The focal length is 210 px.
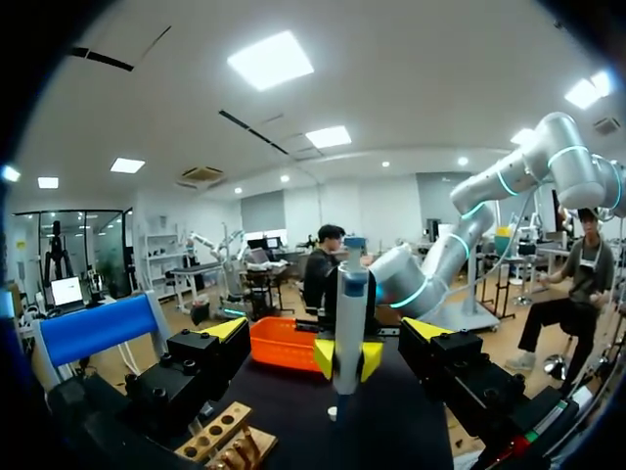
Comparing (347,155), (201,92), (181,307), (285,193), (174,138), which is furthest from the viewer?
(285,193)

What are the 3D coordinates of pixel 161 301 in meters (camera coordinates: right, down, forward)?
(-3.448, 1.195, 3.338)

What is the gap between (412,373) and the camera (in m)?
0.405

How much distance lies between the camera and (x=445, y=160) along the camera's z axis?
12.072ft

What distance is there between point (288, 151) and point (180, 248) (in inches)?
134.12

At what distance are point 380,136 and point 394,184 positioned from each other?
2.171 m

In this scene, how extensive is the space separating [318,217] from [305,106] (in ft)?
11.976

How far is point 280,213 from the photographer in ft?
19.355

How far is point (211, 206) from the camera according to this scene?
5.292 metres

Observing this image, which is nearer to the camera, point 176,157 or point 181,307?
point 176,157

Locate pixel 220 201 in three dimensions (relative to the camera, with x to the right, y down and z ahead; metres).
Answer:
(-3.119, -1.336, 5.682)

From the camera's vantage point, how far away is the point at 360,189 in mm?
5180

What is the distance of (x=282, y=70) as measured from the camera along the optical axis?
1307 mm

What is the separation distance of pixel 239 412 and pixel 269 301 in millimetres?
2893

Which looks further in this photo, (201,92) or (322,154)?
(322,154)

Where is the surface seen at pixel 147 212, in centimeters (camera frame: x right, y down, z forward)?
(-386.2, -70.8, 330.4)

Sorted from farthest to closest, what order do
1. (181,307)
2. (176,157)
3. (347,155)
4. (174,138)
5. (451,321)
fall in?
1. (347,155)
2. (181,307)
3. (176,157)
4. (174,138)
5. (451,321)

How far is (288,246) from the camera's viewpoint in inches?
230.57

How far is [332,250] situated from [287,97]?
1724mm

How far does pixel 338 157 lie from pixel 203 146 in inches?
94.46

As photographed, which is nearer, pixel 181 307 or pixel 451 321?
pixel 451 321

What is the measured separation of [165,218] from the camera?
372.6cm

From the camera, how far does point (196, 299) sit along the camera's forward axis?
262.3cm
